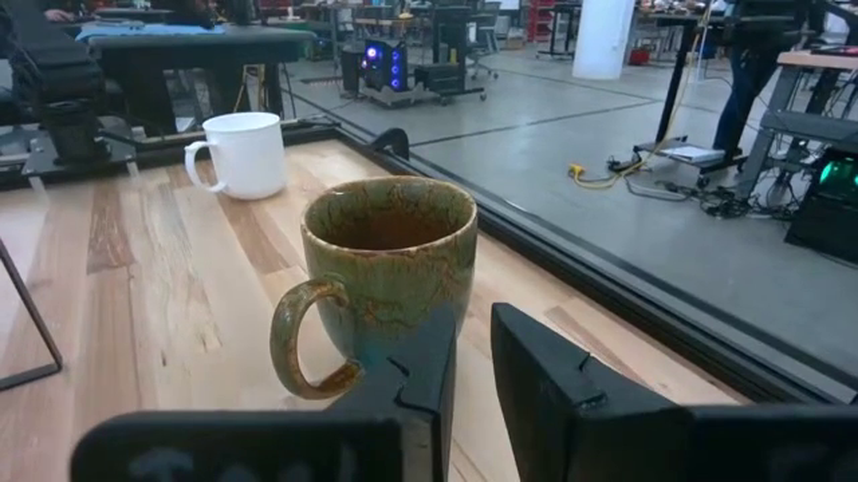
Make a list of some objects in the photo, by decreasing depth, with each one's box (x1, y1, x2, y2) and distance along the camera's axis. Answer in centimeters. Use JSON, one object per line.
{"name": "white cylindrical pillar", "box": [572, 0, 635, 80], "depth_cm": 568.9}
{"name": "black metal frame", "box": [432, 7, 484, 99], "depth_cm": 512.7}
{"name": "black computer tower", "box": [362, 39, 409, 92], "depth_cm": 499.6}
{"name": "black computer tower", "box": [786, 149, 858, 262], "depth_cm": 216.8}
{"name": "black desk", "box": [87, 25, 315, 135], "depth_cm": 88.9}
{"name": "white mug", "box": [185, 112, 286, 199], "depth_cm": 49.8}
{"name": "black metal frame", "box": [137, 118, 858, 403], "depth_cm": 33.6}
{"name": "green ceramic mug", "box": [269, 177, 477, 399], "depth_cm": 29.9}
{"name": "black metal frame", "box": [0, 240, 63, 392], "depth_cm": 28.5}

